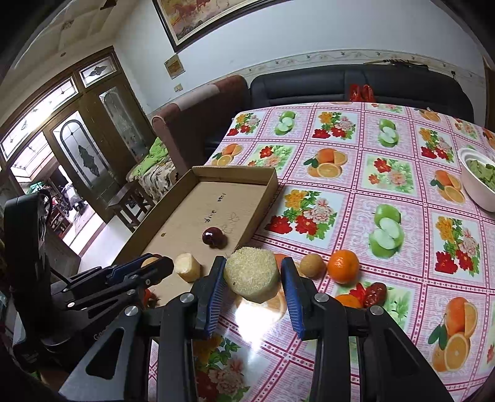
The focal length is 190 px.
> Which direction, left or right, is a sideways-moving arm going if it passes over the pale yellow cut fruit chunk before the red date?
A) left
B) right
B)
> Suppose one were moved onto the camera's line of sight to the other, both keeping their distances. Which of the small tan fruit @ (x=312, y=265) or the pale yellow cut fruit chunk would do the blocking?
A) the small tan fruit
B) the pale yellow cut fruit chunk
B)
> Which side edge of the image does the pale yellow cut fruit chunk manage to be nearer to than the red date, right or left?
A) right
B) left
B)
